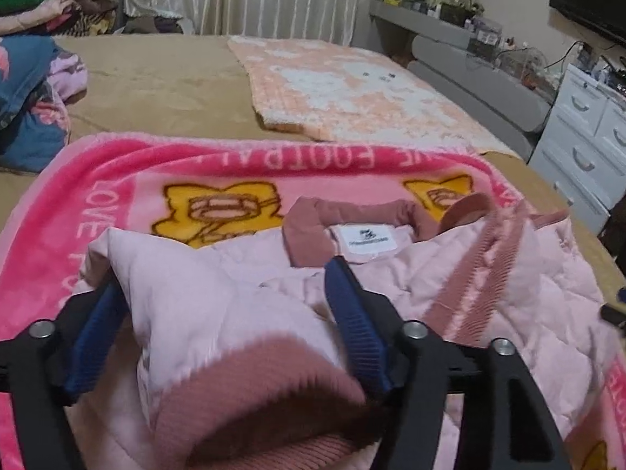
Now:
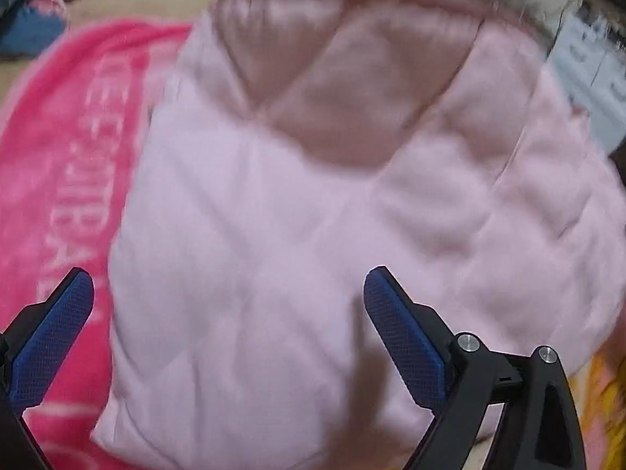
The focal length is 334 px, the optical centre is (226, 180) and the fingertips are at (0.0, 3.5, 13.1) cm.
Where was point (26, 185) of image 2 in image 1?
[26, 313]
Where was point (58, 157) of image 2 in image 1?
[52, 292]
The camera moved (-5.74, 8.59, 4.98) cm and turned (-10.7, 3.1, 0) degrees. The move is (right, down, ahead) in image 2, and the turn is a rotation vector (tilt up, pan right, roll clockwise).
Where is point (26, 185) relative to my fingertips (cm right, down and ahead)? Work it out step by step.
Match in image 1: (26, 313)
Lens distortion: too large to triangulate
Estimated depth: about 26.7 cm
Right of the camera: about -18.4 cm
Down from the camera: about 0.4 cm
From the fingertips = (right, down, depth) - fingertips = (-18.4, 0.4, 26.7) - (0.0, 3.5, 13.1) = (-18.4, -3.1, 13.6) cm
Is that point where the fingertips would close? no
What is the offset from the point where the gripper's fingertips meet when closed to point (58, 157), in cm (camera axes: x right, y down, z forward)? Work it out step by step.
Match in image 1: (52, 292)
Lens distortion: too large to triangulate
Estimated depth: about 29.2 cm
Right of the camera: about -16.2 cm
Down from the camera: about -2.2 cm
From the fingertips = (right, down, depth) - fingertips = (-16.2, -2.2, 29.2) - (0.0, 3.5, 13.1) = (-16.2, -5.7, 16.1) cm
Is that point where the fingertips would close? no
